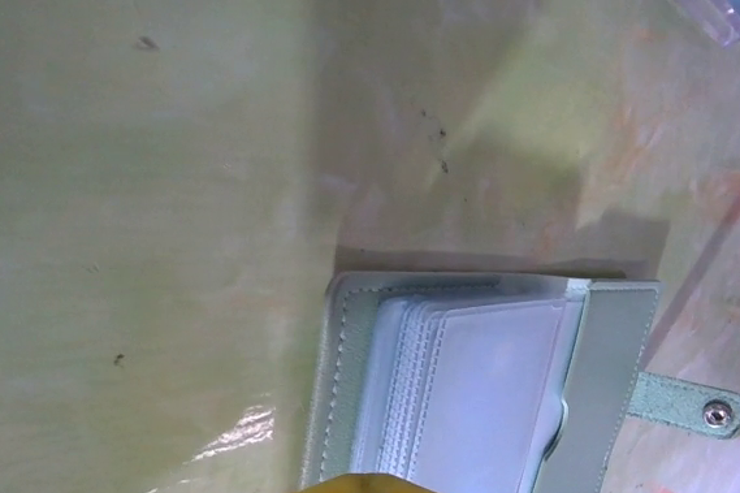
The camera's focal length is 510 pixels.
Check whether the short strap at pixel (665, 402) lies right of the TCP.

yes

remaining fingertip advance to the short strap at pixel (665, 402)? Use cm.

Estimated 10.6 centimetres.

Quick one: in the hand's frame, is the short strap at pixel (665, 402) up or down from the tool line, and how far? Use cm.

Go 7.0 centimetres down.

